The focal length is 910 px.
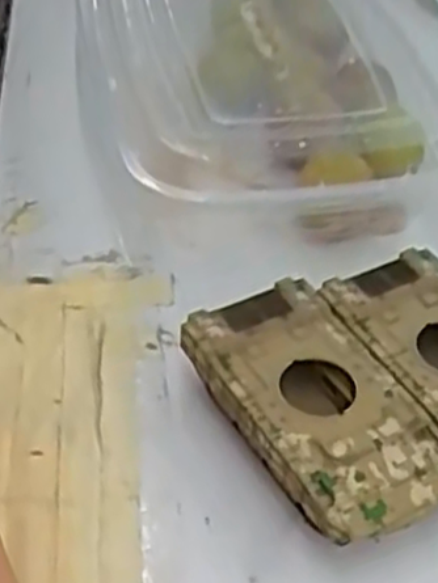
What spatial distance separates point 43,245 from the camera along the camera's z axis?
0.37 m

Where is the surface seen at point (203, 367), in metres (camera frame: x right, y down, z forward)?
(-0.005, 0.026, 0.303)

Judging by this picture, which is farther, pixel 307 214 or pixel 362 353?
pixel 307 214

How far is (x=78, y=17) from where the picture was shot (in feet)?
1.53

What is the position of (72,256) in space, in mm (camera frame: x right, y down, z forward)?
(-58, -14, 368)

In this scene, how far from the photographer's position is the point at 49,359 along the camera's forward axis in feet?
1.05

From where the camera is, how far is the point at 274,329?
12.07 inches

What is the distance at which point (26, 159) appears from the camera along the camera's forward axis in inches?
16.30

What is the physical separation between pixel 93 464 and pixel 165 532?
0.03 meters

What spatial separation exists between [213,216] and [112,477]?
0.13 metres

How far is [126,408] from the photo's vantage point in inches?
12.17

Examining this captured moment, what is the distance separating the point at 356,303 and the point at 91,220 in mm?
121

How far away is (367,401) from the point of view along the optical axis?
28.7 centimetres

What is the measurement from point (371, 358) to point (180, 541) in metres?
0.09

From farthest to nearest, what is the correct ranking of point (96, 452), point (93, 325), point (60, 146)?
point (60, 146) > point (93, 325) > point (96, 452)

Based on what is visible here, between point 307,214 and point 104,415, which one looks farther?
point 307,214

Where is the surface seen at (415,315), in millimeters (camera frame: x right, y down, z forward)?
(69, 8, 319)

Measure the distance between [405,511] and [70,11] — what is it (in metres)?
0.32

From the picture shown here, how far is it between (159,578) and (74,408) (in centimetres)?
7.0

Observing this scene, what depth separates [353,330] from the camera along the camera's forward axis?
312mm

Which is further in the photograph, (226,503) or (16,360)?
(16,360)

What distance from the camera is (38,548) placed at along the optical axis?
26.1 centimetres

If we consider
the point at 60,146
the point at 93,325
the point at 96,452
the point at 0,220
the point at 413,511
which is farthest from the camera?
the point at 60,146
